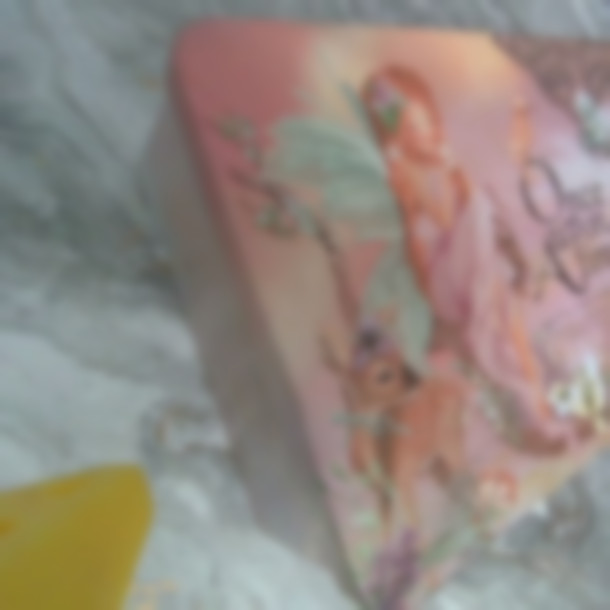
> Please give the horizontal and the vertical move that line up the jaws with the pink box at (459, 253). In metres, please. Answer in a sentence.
Move 0.025 m right and 0.011 m up to align with the pink box at (459, 253).
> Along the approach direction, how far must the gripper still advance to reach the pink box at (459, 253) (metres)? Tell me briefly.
About 0.098 m along the axis.
